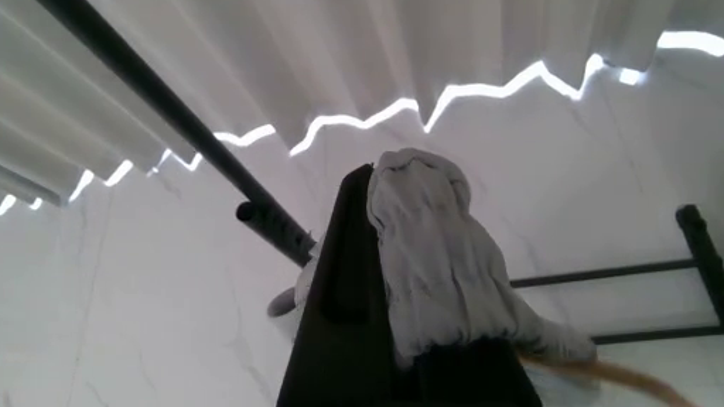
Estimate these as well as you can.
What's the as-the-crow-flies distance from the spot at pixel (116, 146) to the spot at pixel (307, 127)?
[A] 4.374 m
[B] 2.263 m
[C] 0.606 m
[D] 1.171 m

C

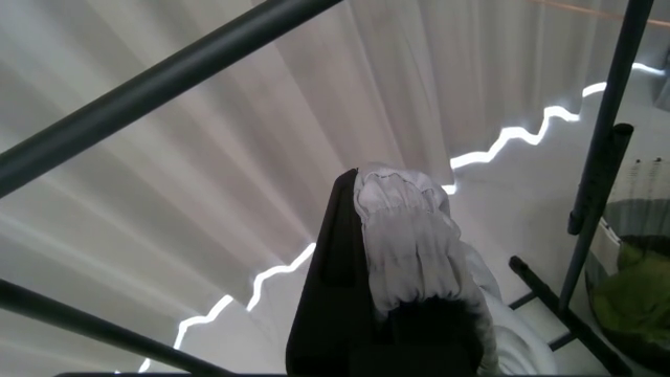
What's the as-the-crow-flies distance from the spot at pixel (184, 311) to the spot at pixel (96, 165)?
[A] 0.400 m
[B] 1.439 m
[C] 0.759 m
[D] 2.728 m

C

